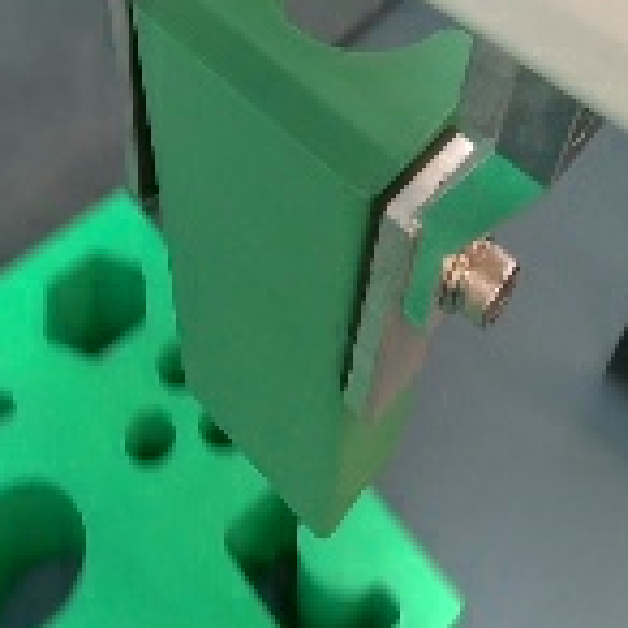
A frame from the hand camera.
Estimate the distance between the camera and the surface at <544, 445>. 34.5 cm.
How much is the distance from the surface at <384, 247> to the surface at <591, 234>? 34.3 cm.
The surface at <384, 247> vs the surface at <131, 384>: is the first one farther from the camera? No.
